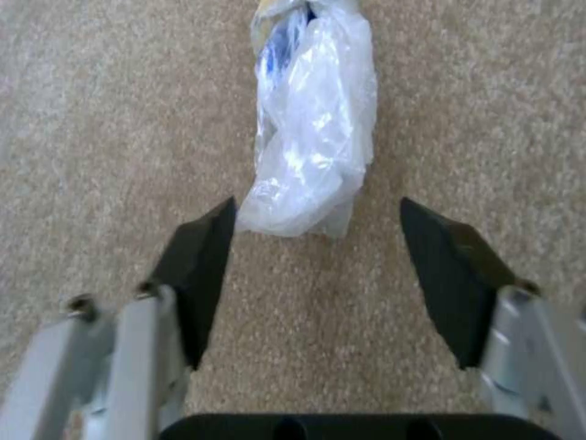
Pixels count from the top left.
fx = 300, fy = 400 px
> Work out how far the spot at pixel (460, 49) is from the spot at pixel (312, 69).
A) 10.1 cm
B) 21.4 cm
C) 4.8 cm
A)
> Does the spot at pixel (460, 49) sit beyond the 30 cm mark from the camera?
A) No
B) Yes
A)
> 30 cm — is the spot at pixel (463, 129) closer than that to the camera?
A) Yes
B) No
A)
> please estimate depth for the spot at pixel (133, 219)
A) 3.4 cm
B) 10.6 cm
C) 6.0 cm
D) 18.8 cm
D)
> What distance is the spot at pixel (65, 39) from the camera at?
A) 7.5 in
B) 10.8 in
B)
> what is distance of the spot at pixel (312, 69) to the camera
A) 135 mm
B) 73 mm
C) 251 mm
A)
